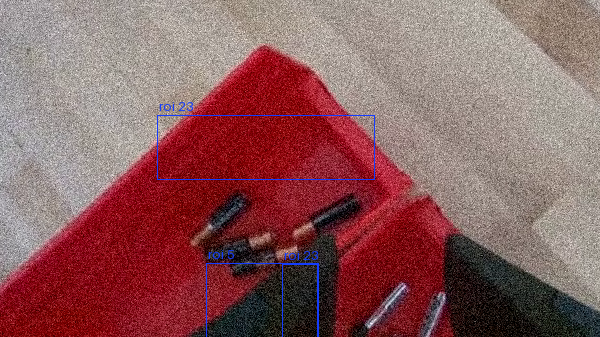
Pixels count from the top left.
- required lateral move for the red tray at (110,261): left
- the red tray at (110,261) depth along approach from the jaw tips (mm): 138
